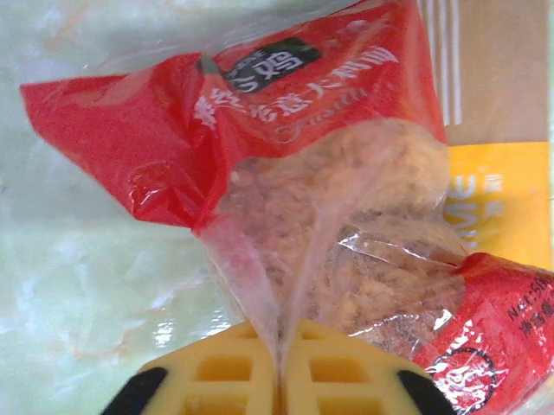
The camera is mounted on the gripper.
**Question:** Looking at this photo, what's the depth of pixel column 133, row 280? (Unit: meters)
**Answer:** roughly 0.190 m

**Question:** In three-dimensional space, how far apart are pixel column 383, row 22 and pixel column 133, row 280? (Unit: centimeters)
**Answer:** roughly 18.7 cm

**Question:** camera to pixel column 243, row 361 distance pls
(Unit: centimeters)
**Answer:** roughly 6.9 cm

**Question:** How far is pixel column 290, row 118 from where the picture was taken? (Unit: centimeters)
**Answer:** roughly 14.7 cm

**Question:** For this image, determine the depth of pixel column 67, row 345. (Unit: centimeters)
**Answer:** roughly 18.9 cm

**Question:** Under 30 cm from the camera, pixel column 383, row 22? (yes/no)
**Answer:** yes

